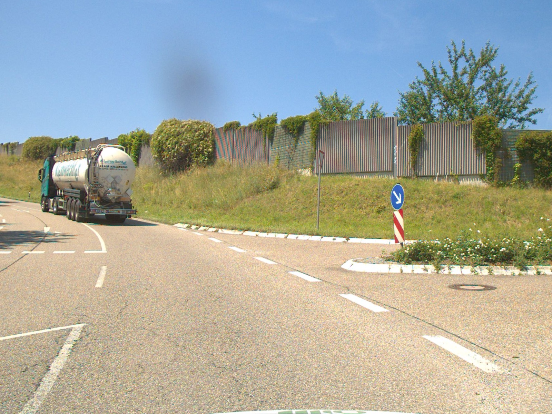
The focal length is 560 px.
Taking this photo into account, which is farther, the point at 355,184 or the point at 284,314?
the point at 355,184

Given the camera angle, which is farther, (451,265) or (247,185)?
(247,185)

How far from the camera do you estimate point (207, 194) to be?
34068mm

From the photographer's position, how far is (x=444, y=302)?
328 inches

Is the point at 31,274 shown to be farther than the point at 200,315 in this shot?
Yes

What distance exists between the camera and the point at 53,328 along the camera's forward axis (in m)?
6.76

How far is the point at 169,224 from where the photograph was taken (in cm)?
2793

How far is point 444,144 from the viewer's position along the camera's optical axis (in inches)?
1141

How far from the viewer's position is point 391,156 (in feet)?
100

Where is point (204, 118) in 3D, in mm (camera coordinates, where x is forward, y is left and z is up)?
(45811, 5890, 6924)

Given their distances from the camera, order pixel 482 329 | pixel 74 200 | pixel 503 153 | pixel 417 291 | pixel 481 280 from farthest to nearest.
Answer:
1. pixel 74 200
2. pixel 503 153
3. pixel 481 280
4. pixel 417 291
5. pixel 482 329

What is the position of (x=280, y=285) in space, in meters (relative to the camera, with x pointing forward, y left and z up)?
(9.97, -0.08, -1.34)

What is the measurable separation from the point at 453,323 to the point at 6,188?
75.3 meters

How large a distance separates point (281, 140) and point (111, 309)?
29.0 meters

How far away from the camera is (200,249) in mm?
16626

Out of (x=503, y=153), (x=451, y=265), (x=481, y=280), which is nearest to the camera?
(x=481, y=280)

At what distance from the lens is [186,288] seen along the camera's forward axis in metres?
9.80

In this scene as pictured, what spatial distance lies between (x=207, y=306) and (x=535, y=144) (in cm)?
2419

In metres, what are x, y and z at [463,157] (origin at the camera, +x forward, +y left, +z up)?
(28.46, -9.70, 2.42)

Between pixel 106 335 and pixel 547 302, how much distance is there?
6.29 meters

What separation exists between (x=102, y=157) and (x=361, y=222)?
1289 cm

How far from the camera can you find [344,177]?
30332 mm

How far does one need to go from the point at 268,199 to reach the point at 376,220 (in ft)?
25.0
